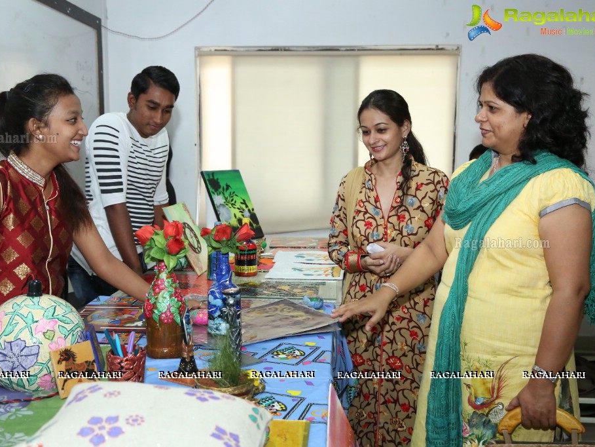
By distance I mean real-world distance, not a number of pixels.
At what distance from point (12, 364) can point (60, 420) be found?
0.42 meters

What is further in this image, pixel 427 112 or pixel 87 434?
pixel 427 112

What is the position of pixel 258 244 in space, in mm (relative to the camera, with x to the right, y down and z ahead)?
(-205, 109, 2905)

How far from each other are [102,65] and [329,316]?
3027 millimetres

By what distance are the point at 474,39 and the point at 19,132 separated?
10.6 feet

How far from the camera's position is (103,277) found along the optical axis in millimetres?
1842

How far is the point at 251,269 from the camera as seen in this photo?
2425 mm

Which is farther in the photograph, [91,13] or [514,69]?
[91,13]

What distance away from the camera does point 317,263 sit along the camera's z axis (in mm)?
2688

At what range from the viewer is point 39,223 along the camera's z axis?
1664 mm

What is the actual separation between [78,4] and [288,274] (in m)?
2.46

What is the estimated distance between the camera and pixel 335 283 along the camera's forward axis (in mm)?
2288

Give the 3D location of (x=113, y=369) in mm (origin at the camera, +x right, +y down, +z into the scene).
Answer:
(-391, 311, 1157)

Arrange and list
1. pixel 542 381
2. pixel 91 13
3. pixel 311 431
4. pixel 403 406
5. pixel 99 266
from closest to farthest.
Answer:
pixel 311 431
pixel 542 381
pixel 99 266
pixel 403 406
pixel 91 13

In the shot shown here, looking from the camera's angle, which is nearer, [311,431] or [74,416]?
[74,416]

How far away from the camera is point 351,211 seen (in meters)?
2.39

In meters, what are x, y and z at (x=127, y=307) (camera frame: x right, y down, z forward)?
(-0.59, 0.29, 1.88)

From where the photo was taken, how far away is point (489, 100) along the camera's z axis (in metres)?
1.48

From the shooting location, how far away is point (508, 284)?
1.47m

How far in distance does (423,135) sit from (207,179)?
1.88 meters

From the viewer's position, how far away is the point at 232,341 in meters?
1.39

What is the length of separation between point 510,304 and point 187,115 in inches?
124

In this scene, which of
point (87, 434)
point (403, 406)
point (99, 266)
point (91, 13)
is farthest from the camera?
point (91, 13)
